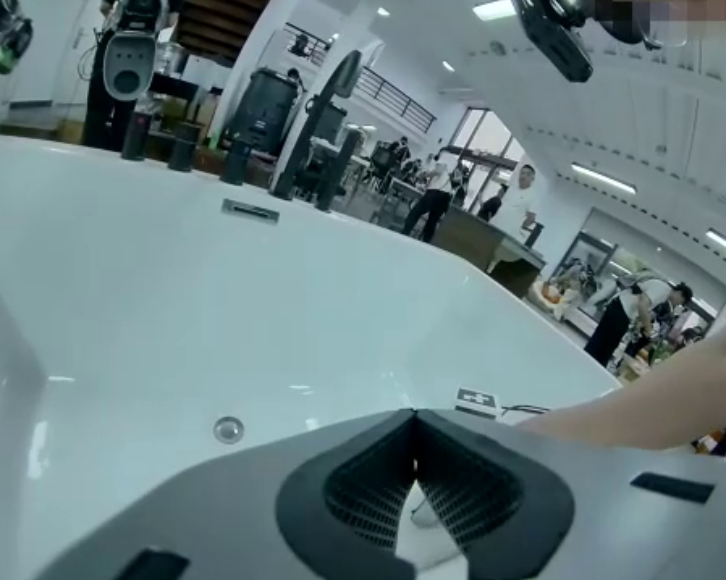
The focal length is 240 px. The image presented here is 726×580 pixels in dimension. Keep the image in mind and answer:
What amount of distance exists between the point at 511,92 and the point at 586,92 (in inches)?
51.76

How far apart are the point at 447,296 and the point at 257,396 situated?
64.1 cm

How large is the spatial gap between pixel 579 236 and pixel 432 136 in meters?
5.053

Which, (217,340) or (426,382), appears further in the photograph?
(426,382)

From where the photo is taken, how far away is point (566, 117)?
2.363 meters

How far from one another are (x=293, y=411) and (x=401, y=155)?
475.3 cm

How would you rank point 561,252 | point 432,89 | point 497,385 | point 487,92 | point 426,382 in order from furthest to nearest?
point 432,89 > point 561,252 > point 487,92 > point 426,382 > point 497,385

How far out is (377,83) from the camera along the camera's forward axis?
5.921m

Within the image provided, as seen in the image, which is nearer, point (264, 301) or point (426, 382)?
point (264, 301)

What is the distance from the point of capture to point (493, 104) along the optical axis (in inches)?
120.74

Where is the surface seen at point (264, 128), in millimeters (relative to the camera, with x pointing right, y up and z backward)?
(-1198, 1848, -2539)

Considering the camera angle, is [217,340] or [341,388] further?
[341,388]

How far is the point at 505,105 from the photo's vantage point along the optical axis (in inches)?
118.34

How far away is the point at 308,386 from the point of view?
0.671 m

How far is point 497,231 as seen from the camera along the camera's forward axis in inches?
44.31

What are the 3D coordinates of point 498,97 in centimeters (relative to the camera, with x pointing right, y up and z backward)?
(198.8, 309.2, -288.8)

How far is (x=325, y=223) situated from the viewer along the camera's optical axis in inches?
21.23

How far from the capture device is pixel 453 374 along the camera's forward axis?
731 mm

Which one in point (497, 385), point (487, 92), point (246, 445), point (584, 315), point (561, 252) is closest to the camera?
point (246, 445)

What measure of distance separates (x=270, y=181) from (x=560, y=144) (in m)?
4.749

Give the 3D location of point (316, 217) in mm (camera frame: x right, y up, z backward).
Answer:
(-103, 156, -524)

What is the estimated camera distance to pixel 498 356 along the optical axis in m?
0.643

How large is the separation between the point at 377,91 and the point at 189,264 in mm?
8003
